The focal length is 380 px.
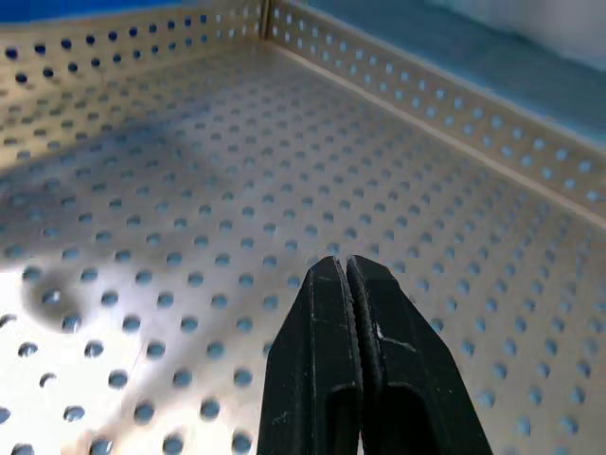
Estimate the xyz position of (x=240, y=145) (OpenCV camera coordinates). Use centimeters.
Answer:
(-4.0, -5.6, 24.4)

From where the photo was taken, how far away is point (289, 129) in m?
0.269

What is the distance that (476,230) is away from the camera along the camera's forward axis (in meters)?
0.228

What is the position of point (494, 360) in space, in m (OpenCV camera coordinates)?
(0.089, 0.060, 0.169)

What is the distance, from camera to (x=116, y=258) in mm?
170

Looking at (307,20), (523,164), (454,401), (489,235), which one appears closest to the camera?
(454,401)

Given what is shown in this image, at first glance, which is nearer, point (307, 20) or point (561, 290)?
point (561, 290)

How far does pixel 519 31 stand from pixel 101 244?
20.58 inches

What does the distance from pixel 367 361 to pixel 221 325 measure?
0.105 m

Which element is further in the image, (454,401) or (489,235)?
(489,235)

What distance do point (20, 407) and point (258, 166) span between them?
0.535 feet

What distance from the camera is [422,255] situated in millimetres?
205

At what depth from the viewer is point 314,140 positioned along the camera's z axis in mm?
264

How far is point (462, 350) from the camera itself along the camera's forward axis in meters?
0.169

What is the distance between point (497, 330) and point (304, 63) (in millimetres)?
274

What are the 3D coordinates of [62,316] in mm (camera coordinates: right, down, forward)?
(-96, 35, 147)

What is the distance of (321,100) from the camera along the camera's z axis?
30.3cm

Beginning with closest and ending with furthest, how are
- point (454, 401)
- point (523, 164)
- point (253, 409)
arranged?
point (454, 401) → point (253, 409) → point (523, 164)

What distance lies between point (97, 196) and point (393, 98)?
235mm

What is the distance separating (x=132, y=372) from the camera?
13.8cm

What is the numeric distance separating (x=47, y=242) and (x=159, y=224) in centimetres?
5.0

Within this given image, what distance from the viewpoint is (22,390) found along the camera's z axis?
128 mm

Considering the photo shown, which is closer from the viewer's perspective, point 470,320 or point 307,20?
point 470,320
